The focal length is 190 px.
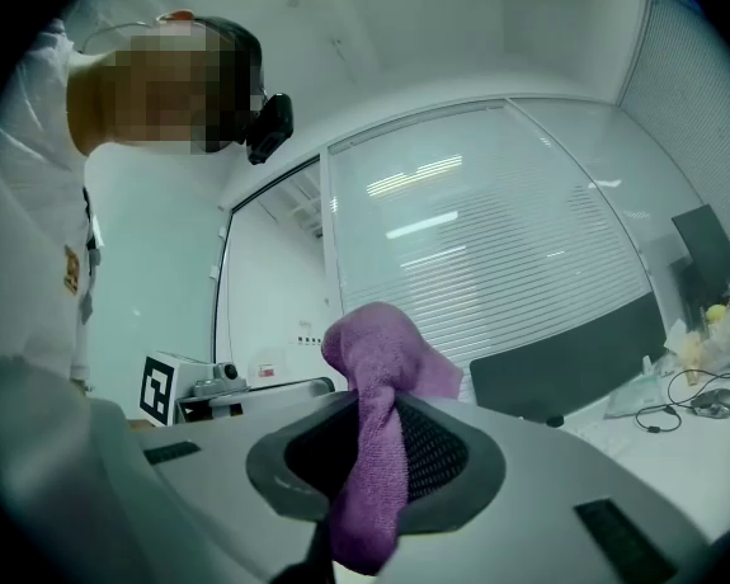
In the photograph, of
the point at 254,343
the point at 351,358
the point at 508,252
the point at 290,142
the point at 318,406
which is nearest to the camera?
the point at 318,406

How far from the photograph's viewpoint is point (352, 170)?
38.41 inches

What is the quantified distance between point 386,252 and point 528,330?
0.58 meters

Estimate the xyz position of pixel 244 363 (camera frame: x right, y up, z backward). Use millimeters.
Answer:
(-1040, -608, -1453)

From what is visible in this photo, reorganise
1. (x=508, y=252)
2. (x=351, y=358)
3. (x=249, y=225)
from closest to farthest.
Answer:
(x=351, y=358)
(x=508, y=252)
(x=249, y=225)

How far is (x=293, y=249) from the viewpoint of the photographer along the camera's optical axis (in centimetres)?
262.1

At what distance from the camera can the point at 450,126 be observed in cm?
84.6

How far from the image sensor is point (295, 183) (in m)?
2.34

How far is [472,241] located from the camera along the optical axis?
0.63 meters

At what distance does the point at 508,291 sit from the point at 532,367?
0.832 feet

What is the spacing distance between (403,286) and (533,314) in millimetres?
457

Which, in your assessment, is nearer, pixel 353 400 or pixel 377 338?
pixel 353 400

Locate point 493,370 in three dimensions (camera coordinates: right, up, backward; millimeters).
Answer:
(358, -219, -450)

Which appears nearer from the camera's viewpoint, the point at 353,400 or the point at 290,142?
the point at 353,400

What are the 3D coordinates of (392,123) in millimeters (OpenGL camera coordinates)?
(162, 1065, -983)

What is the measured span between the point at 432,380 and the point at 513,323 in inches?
22.91

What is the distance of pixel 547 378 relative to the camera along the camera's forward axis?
37.9 cm

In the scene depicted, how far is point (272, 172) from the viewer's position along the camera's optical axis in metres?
1.22

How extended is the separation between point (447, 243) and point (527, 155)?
0.66m

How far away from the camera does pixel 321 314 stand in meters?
2.86

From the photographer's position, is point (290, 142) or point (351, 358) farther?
point (290, 142)

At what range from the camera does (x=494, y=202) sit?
63.7 cm

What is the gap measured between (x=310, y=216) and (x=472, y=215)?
2.73 meters
